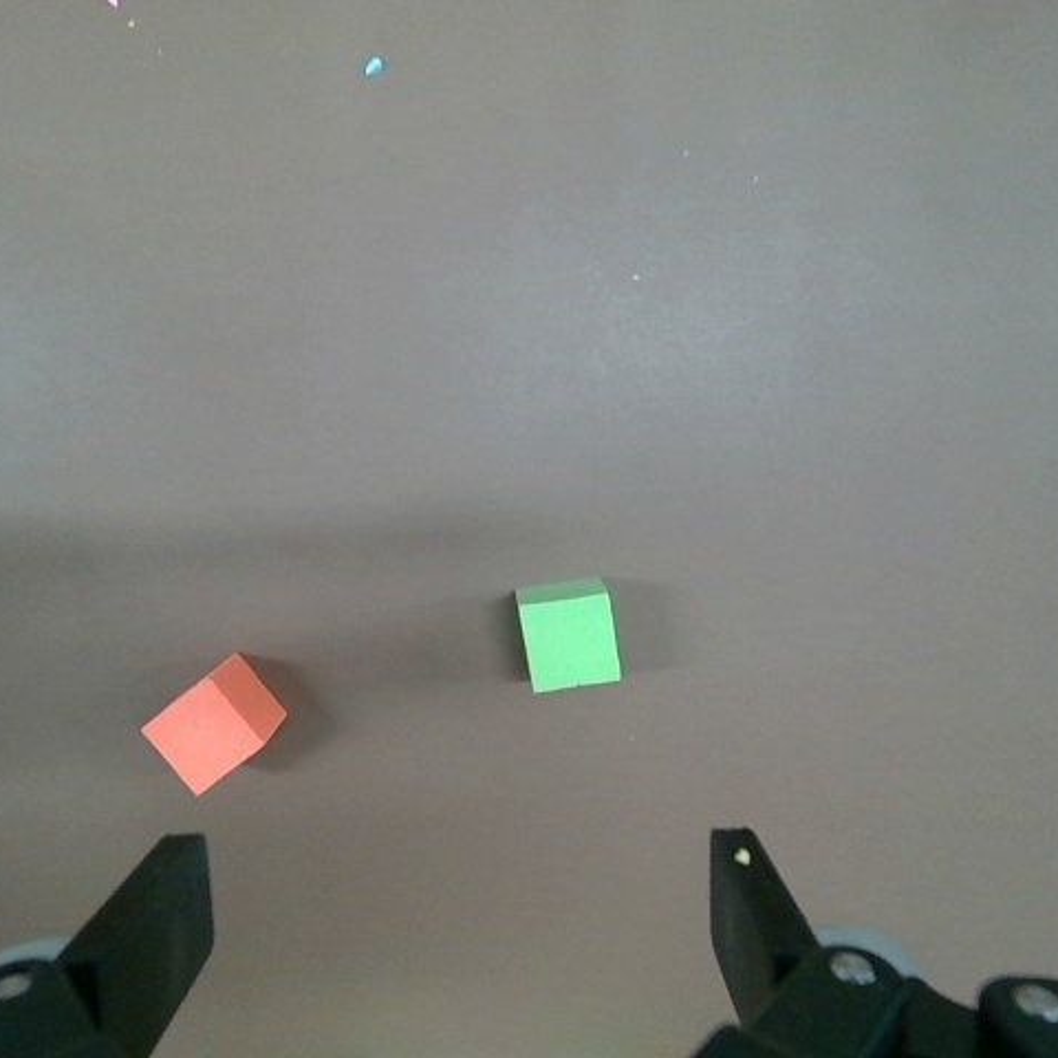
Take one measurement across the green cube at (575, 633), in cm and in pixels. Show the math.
Actual span ≈ 5.7 cm
Edges: (526, 642), (613, 627)
Span in the image = √((613 - 526)² + (642 - 627)²) = 88 px
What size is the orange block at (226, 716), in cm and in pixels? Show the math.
Actual span ≈ 8.0 cm
Edges: (169, 762), (266, 685)
Span in the image = √((266 - 169)² + (762 - 685)²) = 124 px
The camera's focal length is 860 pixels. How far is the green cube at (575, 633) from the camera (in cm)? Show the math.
Distance from the camera = focal length × actual span / span in the image = 860 × 5.7 / 88 = 55.7 cm
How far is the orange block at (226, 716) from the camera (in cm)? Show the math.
Distance from the camera = focal length × actual span / span in the image = 860 × 8.0 / 124 = 55.5 cm
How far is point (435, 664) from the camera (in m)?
0.619
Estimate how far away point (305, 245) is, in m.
0.576
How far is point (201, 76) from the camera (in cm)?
56.0
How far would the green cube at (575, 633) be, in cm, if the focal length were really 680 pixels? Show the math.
Distance from the camera = focal length × actual span / span in the image = 680 × 5.7 / 88 = 44.0 cm
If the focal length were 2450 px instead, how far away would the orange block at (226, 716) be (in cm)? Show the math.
Distance from the camera = focal length × actual span / span in the image = 2450 × 8.0 / 124 = 158.1 cm
